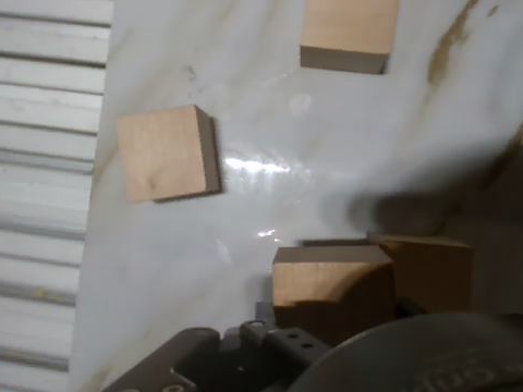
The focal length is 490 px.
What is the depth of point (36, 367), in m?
0.35
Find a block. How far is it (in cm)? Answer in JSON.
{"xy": [166, 136], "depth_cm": 28.4}
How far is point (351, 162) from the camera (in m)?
0.32
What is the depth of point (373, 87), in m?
0.32
